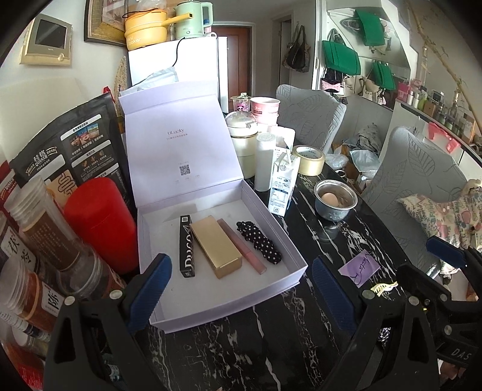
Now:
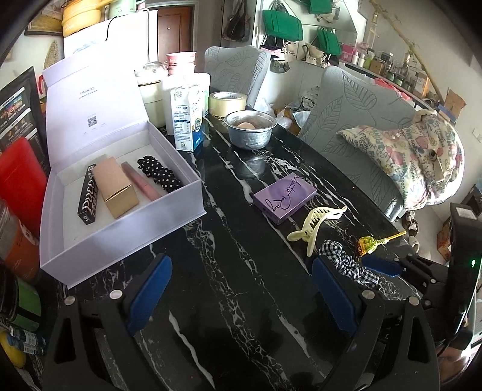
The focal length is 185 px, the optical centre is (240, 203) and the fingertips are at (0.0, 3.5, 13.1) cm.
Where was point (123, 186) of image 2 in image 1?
[233, 256]
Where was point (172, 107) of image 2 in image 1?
[273, 176]
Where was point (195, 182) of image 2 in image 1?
[304, 268]
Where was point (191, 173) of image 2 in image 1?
[294, 251]
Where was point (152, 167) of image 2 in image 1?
[254, 235]
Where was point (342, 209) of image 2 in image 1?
[394, 284]
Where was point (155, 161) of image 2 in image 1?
[256, 230]
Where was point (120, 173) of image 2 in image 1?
[225, 238]
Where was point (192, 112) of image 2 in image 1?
[291, 185]
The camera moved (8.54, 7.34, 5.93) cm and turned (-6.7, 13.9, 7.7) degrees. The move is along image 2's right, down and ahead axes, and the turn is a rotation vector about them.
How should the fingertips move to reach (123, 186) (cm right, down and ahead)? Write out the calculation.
Same point in image 1: (233, 256)
Lens distortion: too large to triangulate
Depth by eye ≈ 20.4 cm
Right of the camera ≈ -15.1 cm
Down from the camera ≈ -2.3 cm
Offset = (right, down, depth) − fingertips = (-15.1, -2.3, 20.4) − (0.0, 3.5, 13.1) = (-15.1, -5.8, 7.3) cm
Would the fingertips close on that exact spot? no
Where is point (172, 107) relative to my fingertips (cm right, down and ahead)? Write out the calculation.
Same point in image 1: (273, 176)
Lens distortion: too large to triangulate
Depth by eye ≈ 26.9 cm
Right of the camera ≈ -11.4 cm
Down from the camera ≈ -16.4 cm
Offset = (right, down, depth) − fingertips = (-11.4, -16.4, 26.9) − (0.0, 3.5, 13.1) = (-11.4, -19.9, 13.8) cm
Would the fingertips close on that exact spot? no
